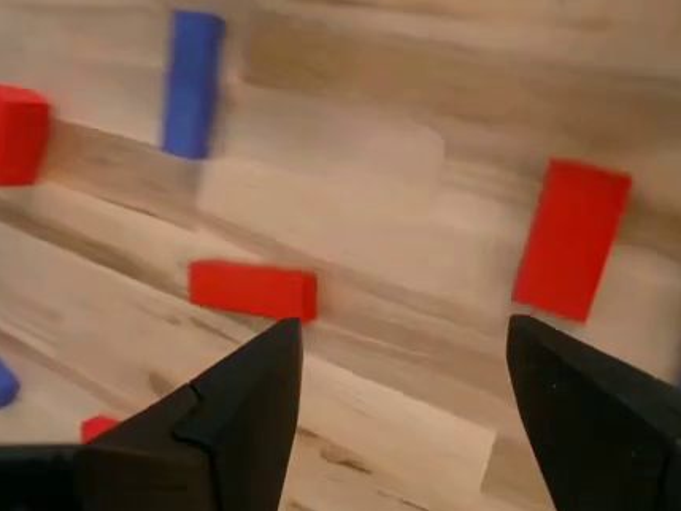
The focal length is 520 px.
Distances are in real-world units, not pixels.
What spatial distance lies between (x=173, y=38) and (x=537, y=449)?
0.266 metres

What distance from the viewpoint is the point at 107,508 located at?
0.041 meters

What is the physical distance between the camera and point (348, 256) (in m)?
0.259

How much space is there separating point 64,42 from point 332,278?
0.777 ft

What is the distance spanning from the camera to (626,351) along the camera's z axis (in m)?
0.206

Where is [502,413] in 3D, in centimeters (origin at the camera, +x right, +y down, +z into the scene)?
(7.5, 7.3, 23.4)

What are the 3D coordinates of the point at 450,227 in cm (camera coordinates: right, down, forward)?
(5.0, -1.3, 23.2)

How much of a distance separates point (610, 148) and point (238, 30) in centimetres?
19.1

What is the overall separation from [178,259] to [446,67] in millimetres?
191

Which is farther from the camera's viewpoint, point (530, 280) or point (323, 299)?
point (323, 299)

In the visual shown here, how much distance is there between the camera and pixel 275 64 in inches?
10.29

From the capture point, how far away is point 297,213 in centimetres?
26.9

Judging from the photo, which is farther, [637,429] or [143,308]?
[143,308]

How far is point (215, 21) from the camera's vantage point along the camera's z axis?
268 millimetres

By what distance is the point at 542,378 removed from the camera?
8.7cm

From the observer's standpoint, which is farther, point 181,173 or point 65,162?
point 65,162

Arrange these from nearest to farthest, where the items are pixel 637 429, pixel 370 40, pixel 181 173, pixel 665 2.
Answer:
pixel 637 429 → pixel 665 2 → pixel 370 40 → pixel 181 173

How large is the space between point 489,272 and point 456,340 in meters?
0.037

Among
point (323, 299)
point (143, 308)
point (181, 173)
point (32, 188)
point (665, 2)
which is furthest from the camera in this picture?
point (32, 188)

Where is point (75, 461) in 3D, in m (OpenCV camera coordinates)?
(-0.019, 0.014, 0.037)

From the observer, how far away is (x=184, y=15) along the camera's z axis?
26.8 cm

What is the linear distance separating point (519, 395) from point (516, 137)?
0.144m

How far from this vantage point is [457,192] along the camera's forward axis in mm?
228
